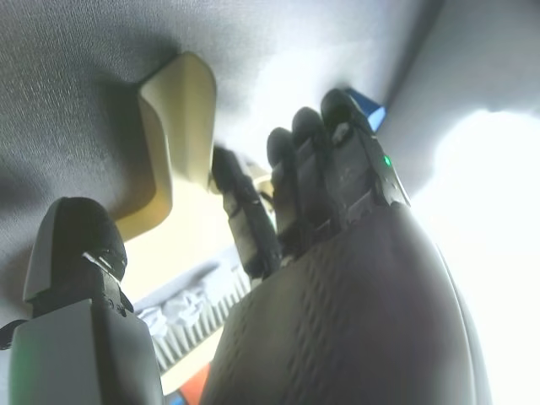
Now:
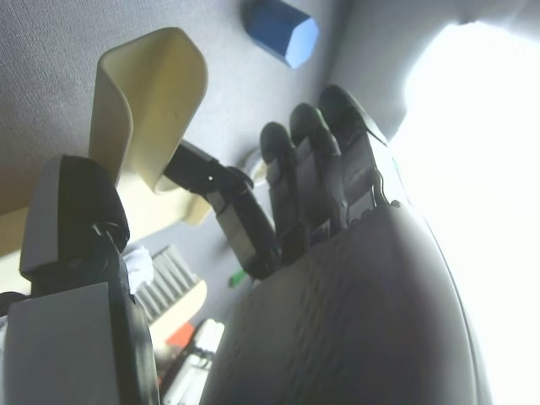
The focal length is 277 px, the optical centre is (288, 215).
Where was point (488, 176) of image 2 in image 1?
[506, 229]
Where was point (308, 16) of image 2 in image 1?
[379, 105]
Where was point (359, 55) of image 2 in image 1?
[400, 123]
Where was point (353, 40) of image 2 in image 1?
[396, 112]
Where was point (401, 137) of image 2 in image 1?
[428, 192]
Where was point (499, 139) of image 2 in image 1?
[516, 200]
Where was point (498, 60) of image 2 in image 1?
[515, 141]
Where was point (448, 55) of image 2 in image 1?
[475, 133]
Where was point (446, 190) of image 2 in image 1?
[469, 237]
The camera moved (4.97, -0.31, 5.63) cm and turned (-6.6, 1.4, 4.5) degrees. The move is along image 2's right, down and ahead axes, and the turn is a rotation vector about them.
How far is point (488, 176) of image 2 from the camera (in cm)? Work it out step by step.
In image 1: (506, 229)
Lens distortion: small
Corrected for the turn = (506, 229) rotated by (6.6, -1.4, -4.5) degrees = (495, 180)
Disparity in x = 495 − 488 = 7 px, too small to triangulate
Depth ≈ 26.3 cm
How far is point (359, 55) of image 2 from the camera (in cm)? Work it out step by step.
In image 1: (400, 123)
Lens distortion: small
Corrected for the turn = (400, 123) rotated by (6.6, -1.4, -4.5) degrees = (388, 78)
Disparity in x = 388 − 359 = 29 px
Pixels from centre = 388 − 288 = 100 px
Depth = (focal length × move right − pixels from centre × move ahead) / disparity = (277 × 4.97 − 100 × 5.63) / 29 = (1376.69 − 563) / 29 = 813.69 / 29 = 28.1 cm
